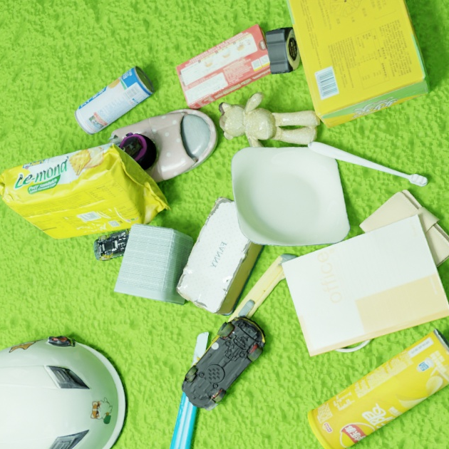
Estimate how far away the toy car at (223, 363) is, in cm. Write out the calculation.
Endpoints: (254, 322), (192, 404)
True size: about 15.5 cm
Size in the image = sqrt((254 - 192)^2 + (404 - 322)^2) = 103 px
Focal length: about 650 px
Distance from the camera = focal length * true size / size in the image = 650 * 15.5 / 103 = 97.8 cm
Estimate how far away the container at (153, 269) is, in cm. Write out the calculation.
Endpoints: (162, 227), (149, 299)
True size: about 11.4 cm
Size in the image = sqrt((162 - 149)^2 + (299 - 227)^2) = 73 px
Distance from the camera = focal length * true size / size in the image = 650 * 11.4 / 73 = 101.5 cm
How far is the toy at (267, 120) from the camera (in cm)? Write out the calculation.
Endpoints: (219, 119), (319, 119)
True size: about 15.2 cm
Size in the image = 319 - 219 = 100 px
Distance from the camera = focal length * true size / size in the image = 650 * 15.2 / 100 = 98.8 cm
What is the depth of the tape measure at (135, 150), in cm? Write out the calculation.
Endpoints: (125, 136), (154, 163)
True size: about 6.2 cm
Size in the image = sqrt((154 - 125)^2 + (163 - 136)^2) = 40 px
Distance from the camera = focal length * true size / size in the image = 650 * 6.2 / 40 = 100.8 cm
